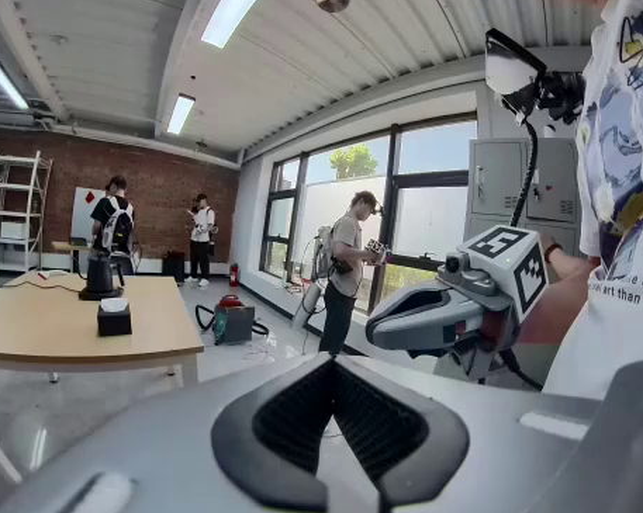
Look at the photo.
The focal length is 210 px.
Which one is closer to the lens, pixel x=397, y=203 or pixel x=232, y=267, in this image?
pixel x=397, y=203

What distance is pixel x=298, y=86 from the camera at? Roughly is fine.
approx. 2.0 meters

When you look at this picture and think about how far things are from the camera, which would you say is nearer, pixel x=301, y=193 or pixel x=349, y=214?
pixel x=349, y=214

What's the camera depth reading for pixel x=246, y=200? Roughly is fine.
approx. 4.2 meters

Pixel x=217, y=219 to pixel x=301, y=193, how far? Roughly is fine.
approx. 2.2 meters

